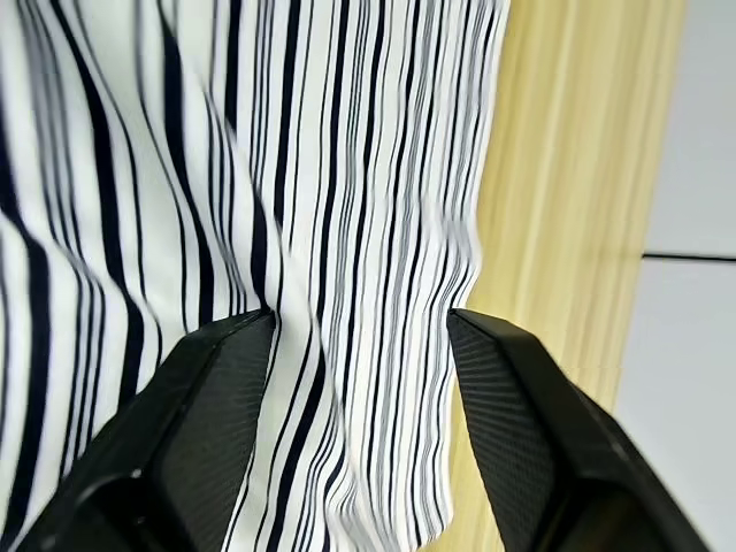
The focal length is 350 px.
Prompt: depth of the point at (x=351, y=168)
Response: Close to 14.1 centimetres.

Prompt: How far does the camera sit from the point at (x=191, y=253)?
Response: 9.1 centimetres.

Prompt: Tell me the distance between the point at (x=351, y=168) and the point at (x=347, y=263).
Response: Straight line: 3.9 centimetres.

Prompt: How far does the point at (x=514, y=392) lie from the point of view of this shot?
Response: Roughly 6.1 centimetres.

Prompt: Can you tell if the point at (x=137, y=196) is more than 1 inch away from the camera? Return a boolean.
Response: true

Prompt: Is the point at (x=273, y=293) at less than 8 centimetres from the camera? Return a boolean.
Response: false

